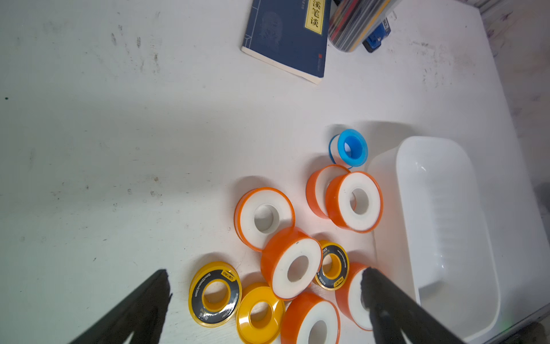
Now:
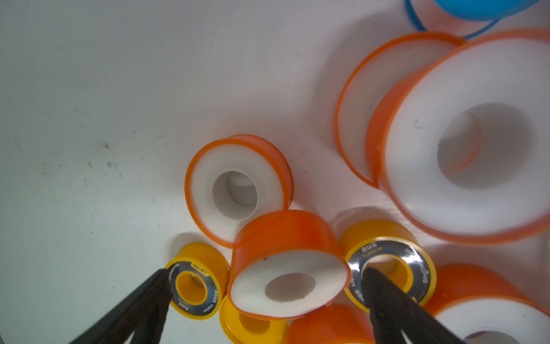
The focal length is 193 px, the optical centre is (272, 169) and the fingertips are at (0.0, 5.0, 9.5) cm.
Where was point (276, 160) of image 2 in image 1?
[288, 202]
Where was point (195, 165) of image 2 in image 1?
[247, 199]
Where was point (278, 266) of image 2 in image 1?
[299, 250]
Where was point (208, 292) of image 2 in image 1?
[230, 295]
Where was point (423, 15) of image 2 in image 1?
[335, 158]
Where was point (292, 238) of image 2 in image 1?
[304, 234]
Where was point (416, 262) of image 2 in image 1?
[342, 257]
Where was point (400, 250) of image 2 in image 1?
[336, 250]
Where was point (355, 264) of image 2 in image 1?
[320, 259]
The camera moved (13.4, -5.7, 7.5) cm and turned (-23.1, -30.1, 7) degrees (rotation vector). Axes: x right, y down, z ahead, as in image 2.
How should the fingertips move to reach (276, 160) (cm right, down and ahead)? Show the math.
Match in image 1: (288, 202)
Lens distortion: small
Without the rotation = (288, 202) rotated by (23.1, 30.1, -7) degrees = (409, 109)
Shift in x = 409 - 276 = 133 px
Pixels from centre = 409 - 272 = 137 px
Depth = (focal length × move right - pixels from centre × move ahead) / shift = (193 × 13.4 - 137 × 7.5) / 133 = (2586.2 - 1027.5) / 133 = 1558.7 / 133 = 11.7 cm
Right of the camera = (x - centre x) × depth / focal length = (276 - 272) × 11.7 / 193 = 0.2 cm
Down from the camera = (y - centre y) × depth / focal length = (160 - 169) × 11.7 / 193 = -0.5 cm
Offset = (right, down, depth) - fingertips = (0.2, -0.5, 11.7) - (0.0, 5.0, 9.5) = (0.2, -5.5, 2.2) cm
Is that point where the fingertips would close? no
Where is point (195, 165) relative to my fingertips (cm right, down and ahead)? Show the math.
Match in image 1: (247, 199)
Lens distortion: small
Without the rotation = (247, 199) rotated by (23.1, 30.1, -7) degrees = (354, 114)
Shift in x = 354 - 195 = 159 px
Pixels from centre = 354 - 272 = 82 px
Depth = (focal length × move right - pixels from centre × move ahead) / shift = (193 × 13.4 - 82 × 7.5) / 159 = (2586.2 - 615) / 159 = 1971.2 / 159 = 12.4 cm
Right of the camera = (x - centre x) × depth / focal length = (195 - 272) × 12.4 / 193 = -4.9 cm
Down from the camera = (y - centre y) × depth / focal length = (165 - 169) × 12.4 / 193 = -0.3 cm
Offset = (right, down, depth) - fingertips = (-4.9, -0.3, 12.4) - (0.0, 5.0, 9.5) = (-4.9, -5.3, 2.9) cm
Is that point where the fingertips would close? no
